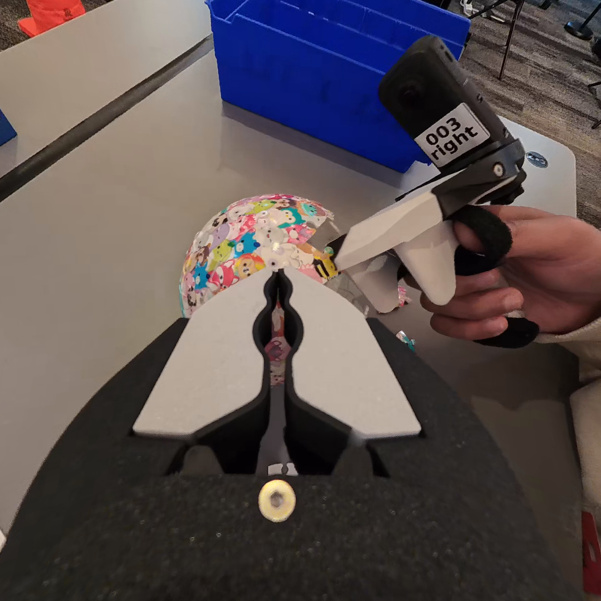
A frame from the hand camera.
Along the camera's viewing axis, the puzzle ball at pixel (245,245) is 152 mm out.
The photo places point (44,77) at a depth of 335 mm.
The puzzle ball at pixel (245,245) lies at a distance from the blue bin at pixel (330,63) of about 274 mm.
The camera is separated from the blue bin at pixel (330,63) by 307 mm.
